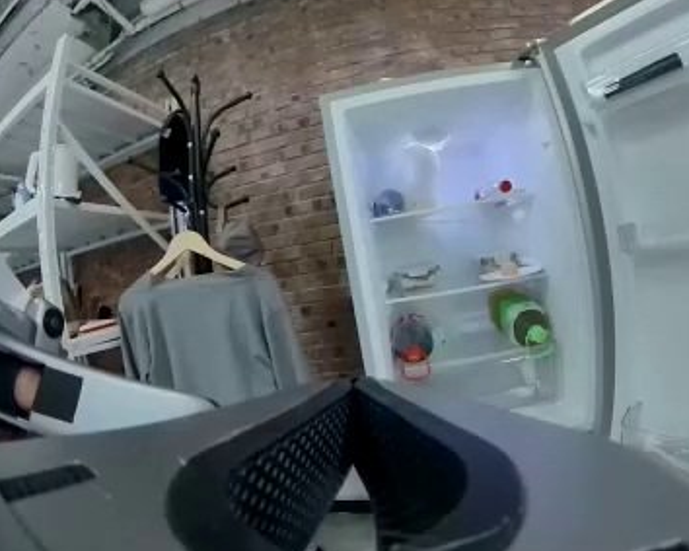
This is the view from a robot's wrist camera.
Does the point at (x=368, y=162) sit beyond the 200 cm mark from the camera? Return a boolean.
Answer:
false
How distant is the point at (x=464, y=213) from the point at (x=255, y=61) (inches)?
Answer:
47.1
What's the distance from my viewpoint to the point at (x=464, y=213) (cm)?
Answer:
91.6
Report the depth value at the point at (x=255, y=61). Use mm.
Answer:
1169
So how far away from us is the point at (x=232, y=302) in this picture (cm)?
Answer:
71.4
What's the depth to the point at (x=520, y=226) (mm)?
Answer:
724
